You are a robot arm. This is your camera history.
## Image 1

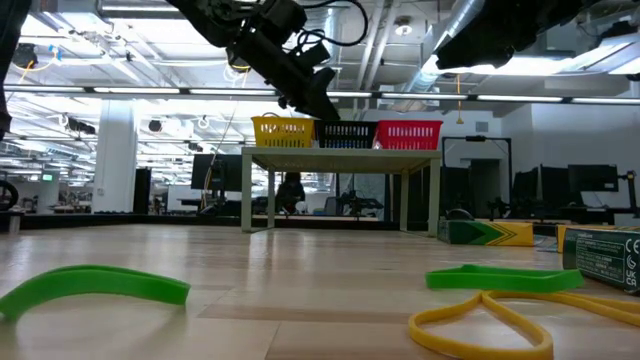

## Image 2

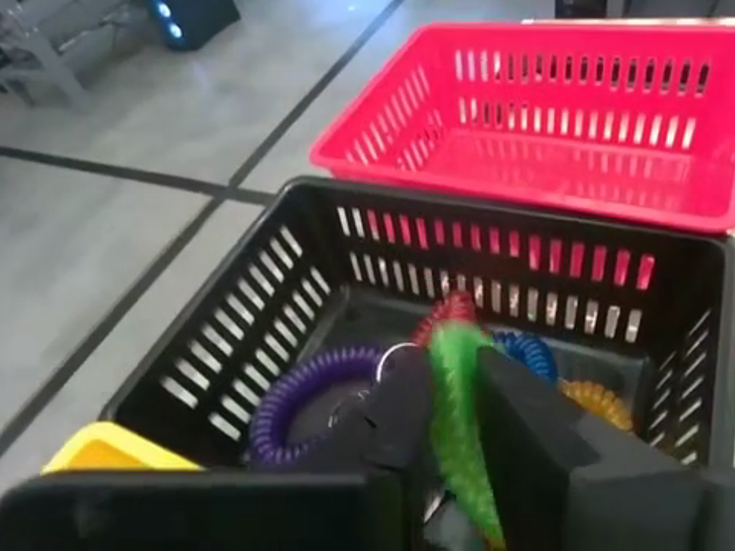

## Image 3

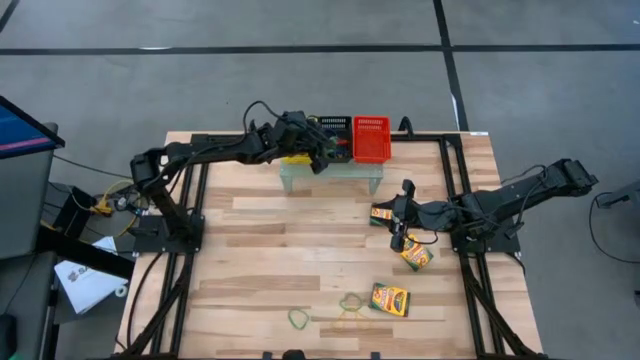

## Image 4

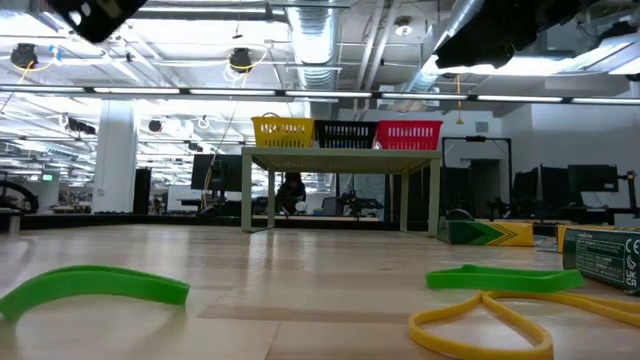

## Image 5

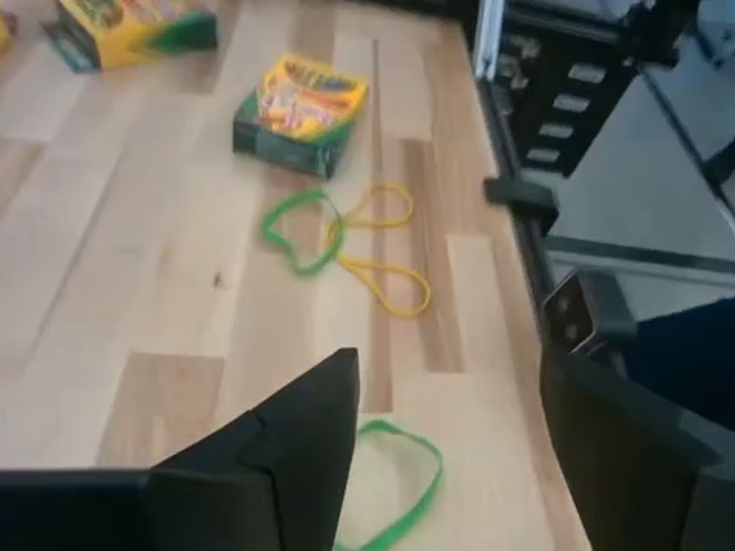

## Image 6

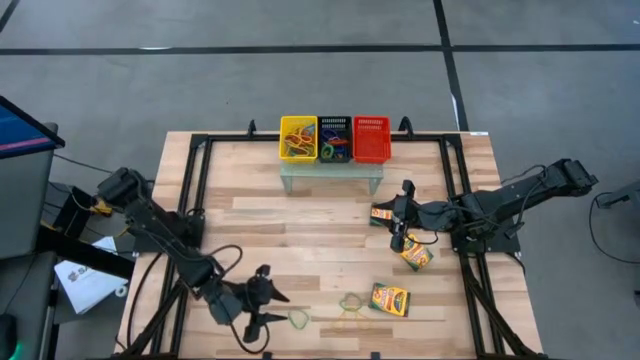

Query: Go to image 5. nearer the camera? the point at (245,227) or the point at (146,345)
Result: the point at (146,345)
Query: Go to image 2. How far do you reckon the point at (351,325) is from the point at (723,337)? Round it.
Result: roughly 14 centimetres
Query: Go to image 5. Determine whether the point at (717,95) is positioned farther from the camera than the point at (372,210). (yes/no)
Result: yes
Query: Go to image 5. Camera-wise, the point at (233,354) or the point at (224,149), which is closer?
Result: the point at (233,354)
